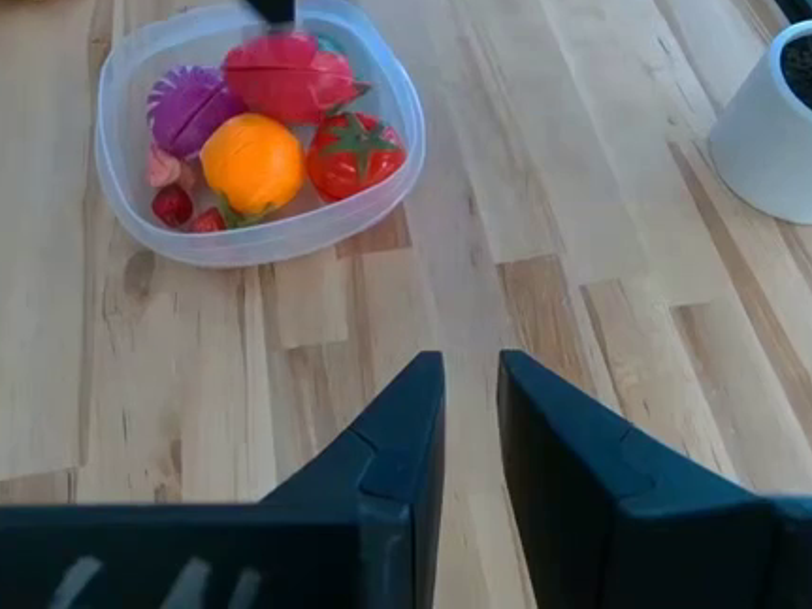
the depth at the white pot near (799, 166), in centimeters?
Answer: 34.5 cm
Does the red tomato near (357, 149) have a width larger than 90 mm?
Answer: No
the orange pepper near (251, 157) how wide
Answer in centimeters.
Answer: 5.2 cm
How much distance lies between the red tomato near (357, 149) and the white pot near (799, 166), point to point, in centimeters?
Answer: 25.0 cm
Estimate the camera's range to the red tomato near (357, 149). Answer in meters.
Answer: 0.330 m
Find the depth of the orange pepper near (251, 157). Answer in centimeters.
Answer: 32.3 cm
